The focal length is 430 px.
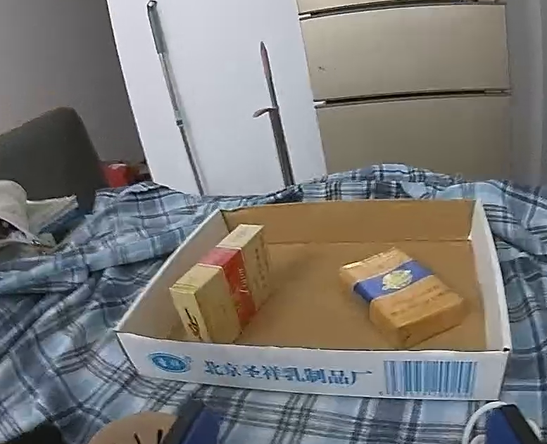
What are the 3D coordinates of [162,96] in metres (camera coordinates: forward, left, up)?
(1.798, 0.493, 0.553)

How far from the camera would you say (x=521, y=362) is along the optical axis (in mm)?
219

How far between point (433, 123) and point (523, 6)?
740 millimetres

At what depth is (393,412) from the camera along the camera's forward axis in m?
0.214

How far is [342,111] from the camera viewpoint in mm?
1127

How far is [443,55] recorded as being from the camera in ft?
3.211

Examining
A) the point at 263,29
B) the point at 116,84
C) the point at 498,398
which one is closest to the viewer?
the point at 498,398

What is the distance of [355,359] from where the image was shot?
0.210 m

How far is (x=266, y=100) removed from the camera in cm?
169.1

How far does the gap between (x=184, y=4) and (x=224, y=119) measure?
0.528 metres

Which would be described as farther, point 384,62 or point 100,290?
point 384,62

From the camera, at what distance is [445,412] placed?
20.3cm

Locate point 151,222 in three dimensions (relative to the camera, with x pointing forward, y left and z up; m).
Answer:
(0.517, 0.150, 0.003)

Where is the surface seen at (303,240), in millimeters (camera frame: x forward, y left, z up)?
(399, -27, -18)

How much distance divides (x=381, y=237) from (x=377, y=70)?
2.654 ft

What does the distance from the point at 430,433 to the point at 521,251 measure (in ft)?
0.634

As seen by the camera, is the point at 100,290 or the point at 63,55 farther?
the point at 63,55

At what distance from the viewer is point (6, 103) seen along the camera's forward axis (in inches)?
94.84

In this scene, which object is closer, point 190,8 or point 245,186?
point 190,8

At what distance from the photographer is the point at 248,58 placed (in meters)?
1.633

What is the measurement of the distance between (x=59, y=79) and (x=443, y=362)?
130.49 inches

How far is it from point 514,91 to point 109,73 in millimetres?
2992

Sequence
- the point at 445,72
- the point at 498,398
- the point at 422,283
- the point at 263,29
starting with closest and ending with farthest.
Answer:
the point at 498,398
the point at 422,283
the point at 445,72
the point at 263,29
